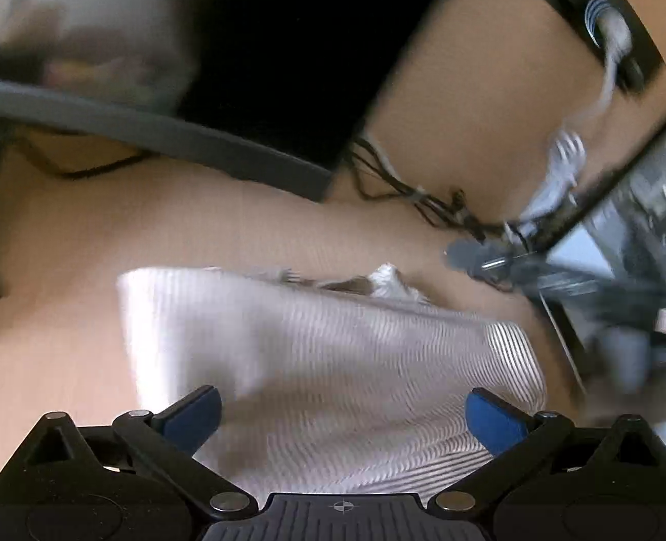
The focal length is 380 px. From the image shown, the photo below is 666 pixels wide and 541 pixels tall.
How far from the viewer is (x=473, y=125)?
37.9cm

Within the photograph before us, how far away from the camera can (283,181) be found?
17.2 centimetres

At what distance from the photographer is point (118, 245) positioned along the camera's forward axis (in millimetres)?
209

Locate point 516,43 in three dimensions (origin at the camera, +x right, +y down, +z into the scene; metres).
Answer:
(0.182, -0.233, 0.303)

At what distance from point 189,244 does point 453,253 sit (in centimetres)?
27.8

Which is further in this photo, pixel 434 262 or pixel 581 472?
pixel 434 262

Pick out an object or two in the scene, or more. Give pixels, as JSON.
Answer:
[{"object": "striped white garment", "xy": [320, 369]}]

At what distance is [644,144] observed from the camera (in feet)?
1.038

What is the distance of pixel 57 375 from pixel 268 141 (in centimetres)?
14.9

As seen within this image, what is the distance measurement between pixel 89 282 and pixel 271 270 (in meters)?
0.120

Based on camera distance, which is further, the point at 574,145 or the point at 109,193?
the point at 574,145

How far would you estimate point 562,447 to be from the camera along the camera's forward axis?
7.3 centimetres

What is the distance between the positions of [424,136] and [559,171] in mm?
194

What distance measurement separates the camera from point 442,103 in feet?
1.166

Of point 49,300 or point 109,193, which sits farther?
point 109,193

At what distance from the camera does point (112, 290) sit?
189 mm

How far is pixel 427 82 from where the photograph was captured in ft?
1.100

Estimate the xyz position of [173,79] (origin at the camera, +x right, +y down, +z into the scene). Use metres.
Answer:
(-0.064, -0.077, 0.130)
